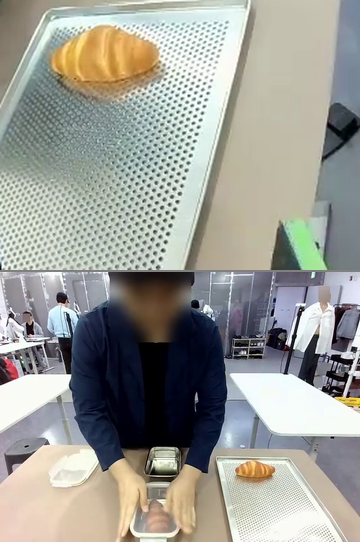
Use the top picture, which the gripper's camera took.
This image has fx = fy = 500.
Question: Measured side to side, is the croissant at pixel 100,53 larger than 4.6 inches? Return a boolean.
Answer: False

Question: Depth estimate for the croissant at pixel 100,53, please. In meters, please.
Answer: Around 0.559 meters

